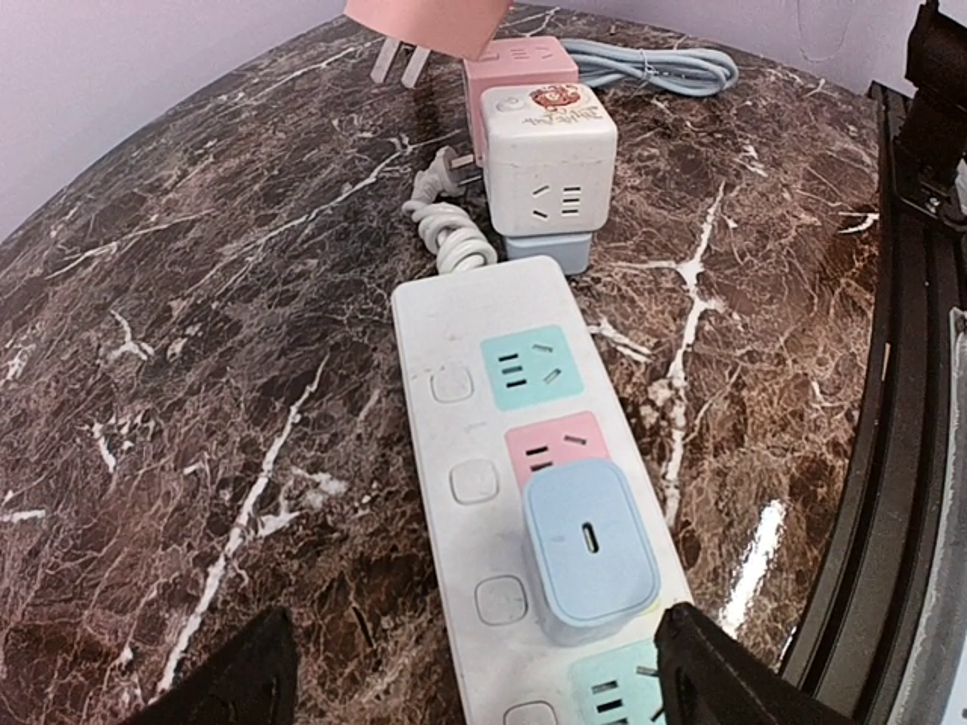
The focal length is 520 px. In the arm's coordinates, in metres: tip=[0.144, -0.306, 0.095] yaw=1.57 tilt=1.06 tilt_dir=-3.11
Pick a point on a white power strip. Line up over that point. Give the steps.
White power strip: at (505, 376)
Spot straight below the gripper: (493, 659)
Error right in the image ≈ 0.007 m
Error up in the image ≈ 0.103 m
Image right, in the arm's axes = (cos(yaw), sin(yaw)) = (cos(1.57), sin(1.57)) = (0.001, 1.000)
Image up, in the arm's axes = (-sin(yaw), cos(yaw)) = (-1.000, 0.001)
Move = error right × image right + error up × image up = 0.007 × (0.001, 1.000) + 0.103 × (-1.000, 0.001) = (-0.103, 0.007) m
Goal = tip + move = (0.144, -0.306) + (-0.103, 0.007) = (0.041, -0.299) m
Distance to move = √((-0.103)² + 0.007²) = 0.103 m
Already lined up (within 0.02 m)? 0.103 ≥ 0.02, so no
